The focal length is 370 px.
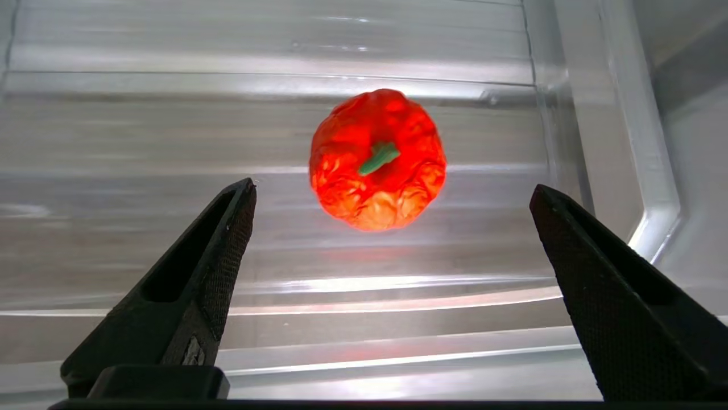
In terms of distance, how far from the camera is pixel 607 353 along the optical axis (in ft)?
0.278

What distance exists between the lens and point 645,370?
73 mm

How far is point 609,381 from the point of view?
0.084 metres

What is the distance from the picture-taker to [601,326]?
0.087 meters
